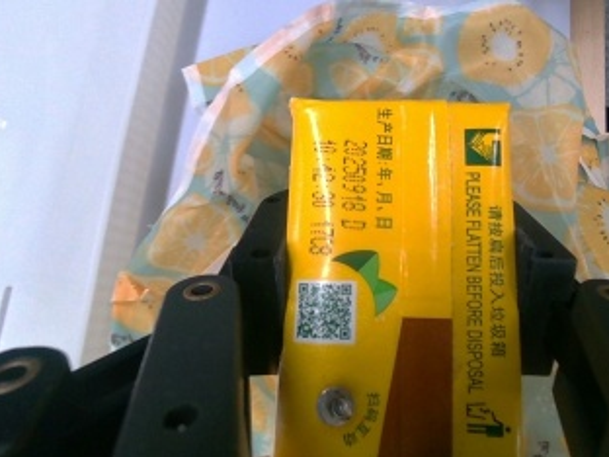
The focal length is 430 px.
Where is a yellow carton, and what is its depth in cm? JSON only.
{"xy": [397, 284], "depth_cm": 8.3}
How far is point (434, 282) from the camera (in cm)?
8.3
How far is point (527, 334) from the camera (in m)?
0.084
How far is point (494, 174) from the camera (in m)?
0.089
